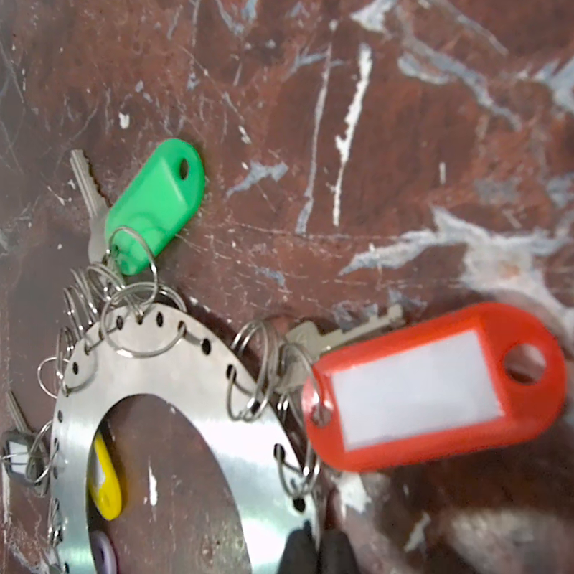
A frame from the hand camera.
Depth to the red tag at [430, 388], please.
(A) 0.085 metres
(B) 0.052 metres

(A)

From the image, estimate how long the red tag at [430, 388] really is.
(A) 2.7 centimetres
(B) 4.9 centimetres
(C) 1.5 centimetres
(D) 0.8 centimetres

(B)

